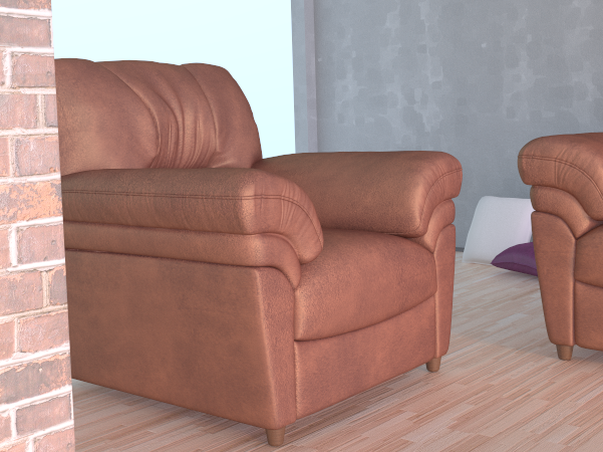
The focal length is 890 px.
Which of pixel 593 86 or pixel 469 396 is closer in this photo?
pixel 469 396

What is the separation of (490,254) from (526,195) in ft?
1.45

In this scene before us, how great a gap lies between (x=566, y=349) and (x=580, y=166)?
0.54 metres

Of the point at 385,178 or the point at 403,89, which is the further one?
the point at 403,89

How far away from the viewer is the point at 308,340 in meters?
2.04

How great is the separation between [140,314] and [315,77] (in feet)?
10.9

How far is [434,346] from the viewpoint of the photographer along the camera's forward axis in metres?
2.50

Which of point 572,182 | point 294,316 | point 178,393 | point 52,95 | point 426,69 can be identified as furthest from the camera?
point 426,69

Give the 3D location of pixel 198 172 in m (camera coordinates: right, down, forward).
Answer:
(-0.23, -0.12, 1.96)

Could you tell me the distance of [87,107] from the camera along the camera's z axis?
2341 millimetres

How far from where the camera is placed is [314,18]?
5199mm

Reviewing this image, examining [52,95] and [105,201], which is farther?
[105,201]

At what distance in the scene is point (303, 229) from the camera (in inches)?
78.1

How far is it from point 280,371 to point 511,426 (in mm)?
575

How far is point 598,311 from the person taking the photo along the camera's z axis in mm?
2541

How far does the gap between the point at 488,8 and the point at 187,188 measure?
3.02 metres

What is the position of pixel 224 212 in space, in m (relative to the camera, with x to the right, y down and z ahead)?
(-0.16, -0.03, 1.86)

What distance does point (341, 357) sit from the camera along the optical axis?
214cm

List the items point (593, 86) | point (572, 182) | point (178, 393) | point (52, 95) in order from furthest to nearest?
point (593, 86) → point (572, 182) → point (178, 393) → point (52, 95)

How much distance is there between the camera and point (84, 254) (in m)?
2.23

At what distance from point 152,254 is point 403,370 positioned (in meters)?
0.76

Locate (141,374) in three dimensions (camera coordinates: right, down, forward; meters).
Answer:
(-0.40, 0.37, 2.20)

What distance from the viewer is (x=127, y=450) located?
6.56ft
